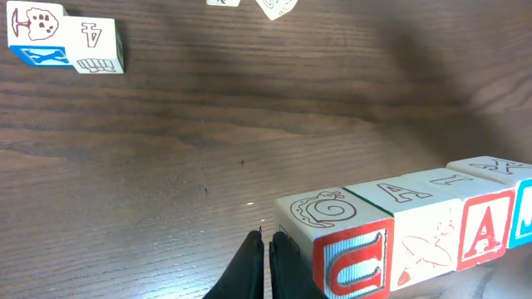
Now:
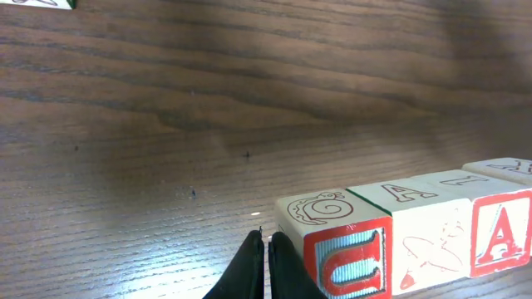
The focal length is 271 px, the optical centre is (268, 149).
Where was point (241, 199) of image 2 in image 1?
[239, 193]
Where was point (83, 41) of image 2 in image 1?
[130, 92]
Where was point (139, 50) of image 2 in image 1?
[165, 95]
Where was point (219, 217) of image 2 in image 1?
[225, 206]
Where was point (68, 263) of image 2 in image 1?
[124, 240]
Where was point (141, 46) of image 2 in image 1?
[167, 93]
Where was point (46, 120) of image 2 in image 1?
[108, 145]
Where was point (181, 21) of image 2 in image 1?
[192, 74]
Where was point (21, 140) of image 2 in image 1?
[93, 158]
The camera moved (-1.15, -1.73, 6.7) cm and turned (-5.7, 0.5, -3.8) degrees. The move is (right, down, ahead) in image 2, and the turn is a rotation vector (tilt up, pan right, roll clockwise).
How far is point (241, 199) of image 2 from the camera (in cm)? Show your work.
Same point in image 1: (239, 193)
Lens distortion: small
Without the rotation = (239, 193) rotated by (5.7, -0.5, 3.8) degrees = (235, 164)
Parallax in y = 164 − 199 = -35 px
Pixels from centre = 164 − 149 = 15 px
Depth = (focal length × move down − pixels from centre × move ahead) ÷ parallax = (271 × (-1.73) − 15 × 6.7) ÷ (-35) = (-468.83 − 100.5) ÷ (-35) = -569.33 ÷ (-35) = 16.3 cm
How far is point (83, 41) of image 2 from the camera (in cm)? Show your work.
Same point in image 1: (130, 92)
Lens distortion: small
Without the rotation = (130, 92) rotated by (5.7, -0.5, 3.8) degrees = (128, 53)
Parallax in x = 128 − 83 = 45 px
Pixels from centre = 128 − 268 = -140 px
Depth = (focal length × move right − pixels from centre × move ahead) ÷ parallax = (271 × (-1.15) − (-140) × 6.7) ÷ 45 = (-311.65 − (-938)) ÷ 45 = 626.35 ÷ 45 = 13.9 cm
